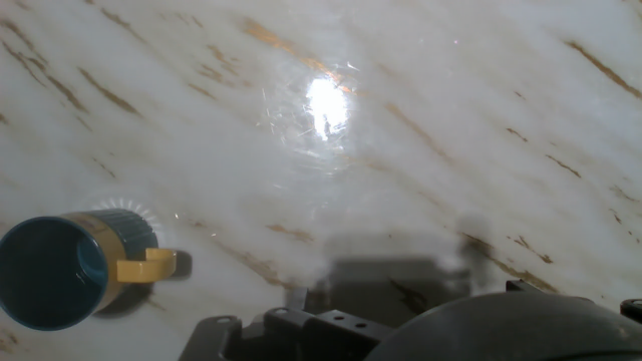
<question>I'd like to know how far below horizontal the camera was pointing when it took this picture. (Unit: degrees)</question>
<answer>88</answer>
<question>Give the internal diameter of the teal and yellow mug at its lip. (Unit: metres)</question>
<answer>0.07</answer>
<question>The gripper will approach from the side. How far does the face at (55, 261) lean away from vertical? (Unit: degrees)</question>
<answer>4</answer>
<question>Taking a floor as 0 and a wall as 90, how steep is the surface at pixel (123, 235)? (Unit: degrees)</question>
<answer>89</answer>
